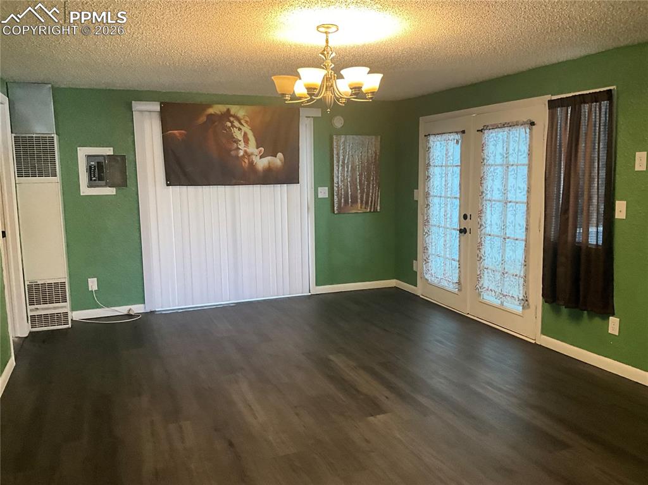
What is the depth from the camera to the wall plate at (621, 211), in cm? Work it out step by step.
Edges: (621, 200), (620, 219)
Physical size across the line of sight ≈ 13.7 cm
Apparent size = √((621 - 620)² + (219 - 200)²) = 19 px
Focal length ≈ 540 px
Distance = focal length × physical size / apparent size = 540 × 13.7 / 19 = 389.4 cm
